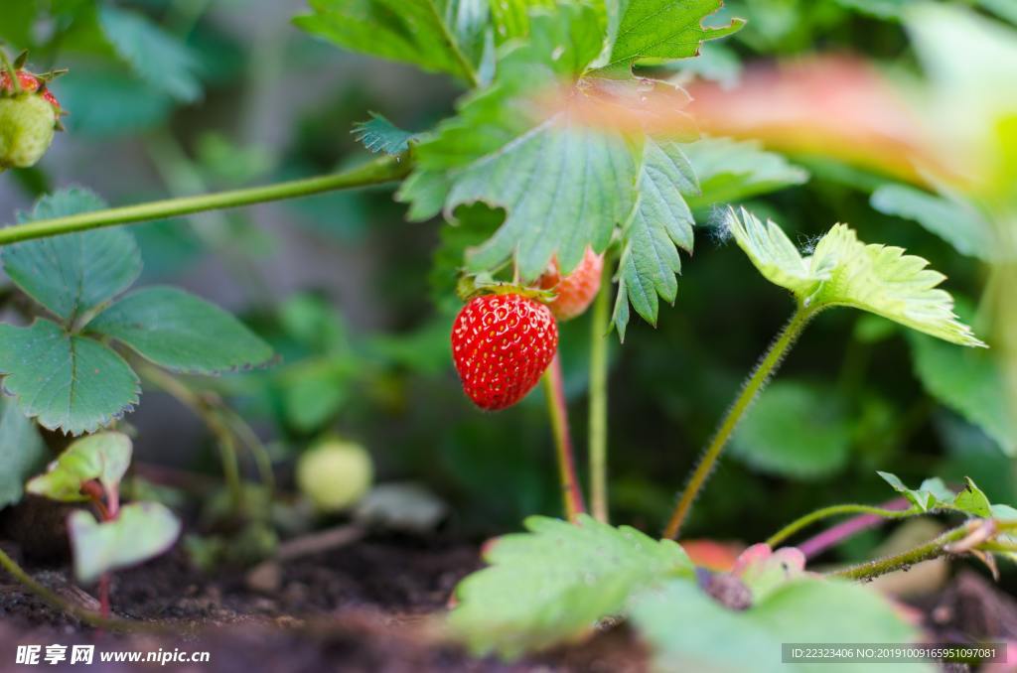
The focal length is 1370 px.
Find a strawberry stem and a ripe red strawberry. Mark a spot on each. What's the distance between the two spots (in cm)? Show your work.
Strawberry stem: pixel (599, 398), depth: about 33.0 cm
Ripe red strawberry: pixel (503, 347), depth: about 26.3 cm
Gap across the image: about 2.6 cm
Depth gap = 33.0 - 26.3 = 6.7 cm
Straight-line distance = sqrt(gap across the image^2 + depth gap^2) = sqrt(2.6^2 + 6.7^2) = 7.2 cm
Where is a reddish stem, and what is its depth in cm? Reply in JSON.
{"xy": [847, 530], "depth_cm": 30.7}
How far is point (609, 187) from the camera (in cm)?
25.1
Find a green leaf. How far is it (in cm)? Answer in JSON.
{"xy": [853, 276], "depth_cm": 25.2}
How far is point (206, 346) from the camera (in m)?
0.291
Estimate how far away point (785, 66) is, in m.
0.413
